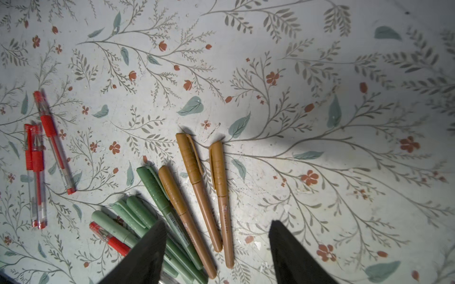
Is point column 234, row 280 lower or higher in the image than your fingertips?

lower

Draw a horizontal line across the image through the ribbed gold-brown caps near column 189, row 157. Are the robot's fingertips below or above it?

below

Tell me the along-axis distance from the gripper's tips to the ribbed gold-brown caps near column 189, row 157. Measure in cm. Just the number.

9.4

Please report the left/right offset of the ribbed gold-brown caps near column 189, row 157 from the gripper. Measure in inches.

1.5 left

